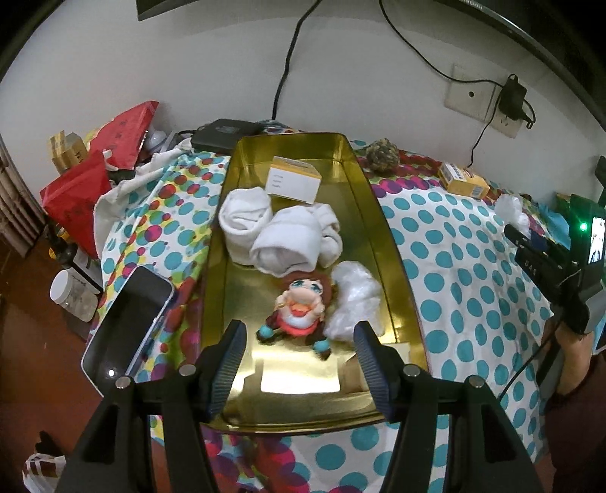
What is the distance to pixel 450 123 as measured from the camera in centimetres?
30.4

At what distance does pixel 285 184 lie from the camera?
0.715ft

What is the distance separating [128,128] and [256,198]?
42.9 centimetres

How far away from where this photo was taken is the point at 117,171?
0.343 metres

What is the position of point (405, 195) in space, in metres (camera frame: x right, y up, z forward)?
(0.157, 0.092, 0.304)

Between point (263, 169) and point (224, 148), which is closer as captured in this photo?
point (263, 169)

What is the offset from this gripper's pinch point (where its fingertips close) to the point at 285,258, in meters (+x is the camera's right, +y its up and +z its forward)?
(-0.009, 0.035, 0.054)

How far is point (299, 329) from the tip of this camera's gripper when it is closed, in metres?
0.039

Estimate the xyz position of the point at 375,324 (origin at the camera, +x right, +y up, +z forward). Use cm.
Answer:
(5.9, -4.9, 16.5)

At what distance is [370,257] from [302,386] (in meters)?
0.146

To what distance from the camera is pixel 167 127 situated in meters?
0.447

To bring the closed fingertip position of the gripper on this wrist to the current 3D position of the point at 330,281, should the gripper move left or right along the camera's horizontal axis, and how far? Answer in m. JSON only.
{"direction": "right", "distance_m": 0.028}

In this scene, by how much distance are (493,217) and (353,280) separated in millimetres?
319

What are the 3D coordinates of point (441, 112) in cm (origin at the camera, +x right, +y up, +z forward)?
(25.7, 26.2, 29.5)

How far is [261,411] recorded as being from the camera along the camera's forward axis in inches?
6.23

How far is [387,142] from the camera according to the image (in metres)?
0.302

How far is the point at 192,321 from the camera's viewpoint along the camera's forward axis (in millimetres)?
204

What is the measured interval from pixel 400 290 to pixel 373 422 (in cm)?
10.7

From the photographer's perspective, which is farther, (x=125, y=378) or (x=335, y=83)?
(x=335, y=83)

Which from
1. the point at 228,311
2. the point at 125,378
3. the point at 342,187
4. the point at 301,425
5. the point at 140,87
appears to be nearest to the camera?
the point at 125,378

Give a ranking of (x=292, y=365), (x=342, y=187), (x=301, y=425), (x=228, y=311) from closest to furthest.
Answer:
(x=301, y=425), (x=292, y=365), (x=228, y=311), (x=342, y=187)

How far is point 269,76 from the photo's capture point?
1.080 ft

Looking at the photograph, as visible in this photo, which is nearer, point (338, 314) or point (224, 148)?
point (338, 314)

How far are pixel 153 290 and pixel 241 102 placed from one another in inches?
15.38

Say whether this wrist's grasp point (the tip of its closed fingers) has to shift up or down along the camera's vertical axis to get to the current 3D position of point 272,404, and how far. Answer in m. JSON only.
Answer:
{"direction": "down", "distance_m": 0.083}

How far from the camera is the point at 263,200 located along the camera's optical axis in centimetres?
20.8

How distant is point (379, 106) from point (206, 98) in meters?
0.347
